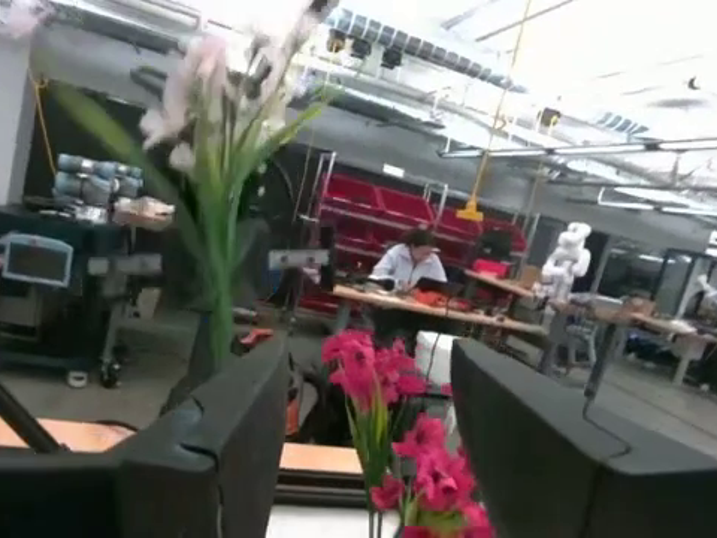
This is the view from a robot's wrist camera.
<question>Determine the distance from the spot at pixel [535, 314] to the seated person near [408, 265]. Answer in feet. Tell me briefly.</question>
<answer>Around 3.5 ft.</answer>
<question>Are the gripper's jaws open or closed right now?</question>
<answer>The gripper's jaws are open, with a gap between them.</answer>
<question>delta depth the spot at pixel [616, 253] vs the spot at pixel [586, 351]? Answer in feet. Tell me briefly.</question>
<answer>4.4 ft, approximately.</answer>
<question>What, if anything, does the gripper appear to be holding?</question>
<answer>Nothing that can be clearly seen</answer>
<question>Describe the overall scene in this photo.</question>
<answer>The view is from a gripper in a large workshop, with two dark jaws in the foreground and pink and pale flowers on green stems nearby. Behind them, a person with dark hair and a light-coloured top is at a workbench in front of red shelving. Equipment stands around the room, and ducts and lights run along the ceiling.</answer>
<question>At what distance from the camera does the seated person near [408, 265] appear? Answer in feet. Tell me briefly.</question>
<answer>12.0 ft from the camera.</answer>
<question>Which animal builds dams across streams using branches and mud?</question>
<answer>The beaver</answer>
